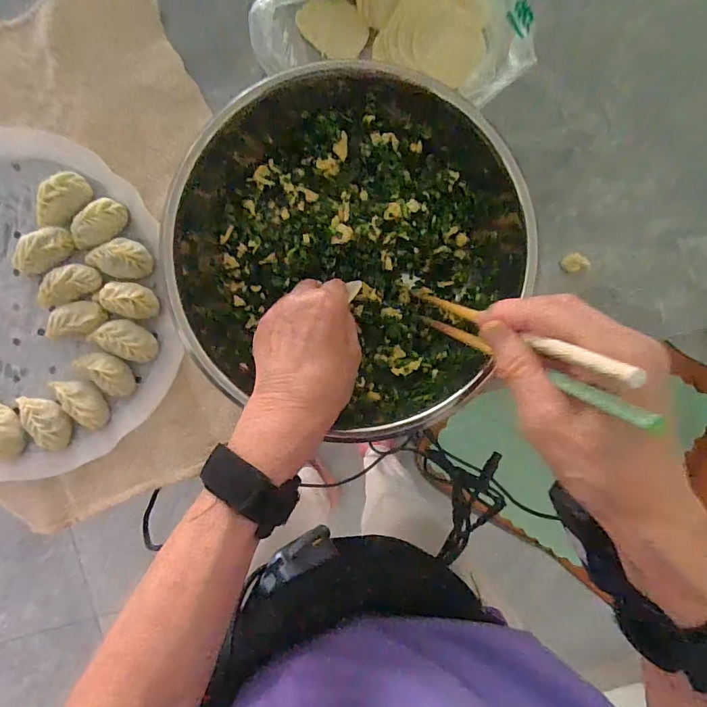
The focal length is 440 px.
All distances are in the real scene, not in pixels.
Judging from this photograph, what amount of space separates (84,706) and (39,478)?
0.241 meters

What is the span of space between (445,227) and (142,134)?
26.8cm

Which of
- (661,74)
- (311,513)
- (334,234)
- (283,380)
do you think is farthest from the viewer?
(311,513)

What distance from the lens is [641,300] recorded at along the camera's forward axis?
388mm

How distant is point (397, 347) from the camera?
1.150 feet

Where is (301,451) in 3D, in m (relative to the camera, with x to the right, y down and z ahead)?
(-0.029, 0.055, 0.248)

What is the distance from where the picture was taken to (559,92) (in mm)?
388

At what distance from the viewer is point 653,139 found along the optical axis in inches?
15.23

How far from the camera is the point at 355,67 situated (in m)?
0.311

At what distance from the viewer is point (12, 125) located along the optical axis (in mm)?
365

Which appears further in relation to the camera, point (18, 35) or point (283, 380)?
point (18, 35)

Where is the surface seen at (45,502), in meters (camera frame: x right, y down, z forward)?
(-0.266, 0.129, 0.379)

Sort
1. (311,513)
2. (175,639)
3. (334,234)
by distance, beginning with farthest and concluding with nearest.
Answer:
(311,513)
(334,234)
(175,639)

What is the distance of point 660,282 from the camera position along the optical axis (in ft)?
1.273

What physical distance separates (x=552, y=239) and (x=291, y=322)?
0.254m

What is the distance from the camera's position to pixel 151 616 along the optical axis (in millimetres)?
208

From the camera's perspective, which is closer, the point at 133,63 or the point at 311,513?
the point at 133,63

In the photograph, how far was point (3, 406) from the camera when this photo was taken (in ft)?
1.220

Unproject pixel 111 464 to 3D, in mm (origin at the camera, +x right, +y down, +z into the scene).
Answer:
(-210, 96, 380)

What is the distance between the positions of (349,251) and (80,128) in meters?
0.250

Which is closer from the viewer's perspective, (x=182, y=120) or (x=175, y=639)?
(x=175, y=639)

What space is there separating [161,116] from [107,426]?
269 mm

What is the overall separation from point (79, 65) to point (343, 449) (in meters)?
0.871
